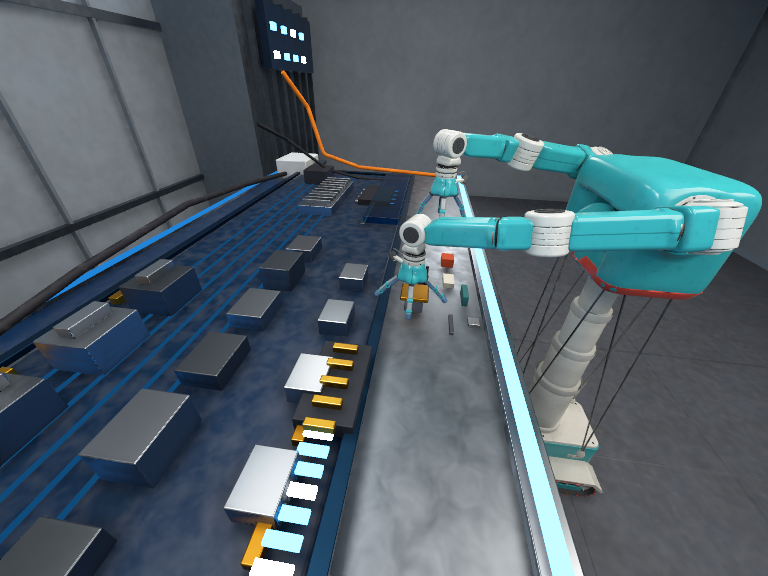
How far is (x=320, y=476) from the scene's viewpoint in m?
0.510

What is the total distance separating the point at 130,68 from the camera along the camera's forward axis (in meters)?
2.623

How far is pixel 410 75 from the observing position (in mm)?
4329

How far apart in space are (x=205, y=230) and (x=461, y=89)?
4.337 meters

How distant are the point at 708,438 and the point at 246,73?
14.163ft

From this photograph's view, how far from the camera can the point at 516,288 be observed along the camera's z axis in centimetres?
277.0

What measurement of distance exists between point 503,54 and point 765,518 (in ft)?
16.095

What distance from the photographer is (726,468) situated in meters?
1.484

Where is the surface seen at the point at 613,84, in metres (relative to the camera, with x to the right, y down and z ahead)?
(3.035, -2.691, 4.078)

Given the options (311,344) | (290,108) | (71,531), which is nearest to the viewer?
(71,531)

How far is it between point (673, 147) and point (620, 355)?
415.8cm

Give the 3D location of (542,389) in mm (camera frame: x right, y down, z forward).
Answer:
(649, 416, 1262)

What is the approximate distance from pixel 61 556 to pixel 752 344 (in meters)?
3.581

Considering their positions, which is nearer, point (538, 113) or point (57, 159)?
point (57, 159)

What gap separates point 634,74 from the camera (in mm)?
3994

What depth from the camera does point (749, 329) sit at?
236.8cm

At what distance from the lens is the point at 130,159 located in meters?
2.701

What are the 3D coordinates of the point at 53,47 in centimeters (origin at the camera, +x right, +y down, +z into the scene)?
(-223.5, -162.6, 208.5)

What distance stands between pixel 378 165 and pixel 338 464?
5.066 m

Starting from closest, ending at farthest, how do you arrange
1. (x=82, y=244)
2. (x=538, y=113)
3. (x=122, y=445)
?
(x=122, y=445) < (x=82, y=244) < (x=538, y=113)

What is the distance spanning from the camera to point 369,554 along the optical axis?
488 millimetres

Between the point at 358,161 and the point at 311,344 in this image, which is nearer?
the point at 311,344

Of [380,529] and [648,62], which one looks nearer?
[380,529]
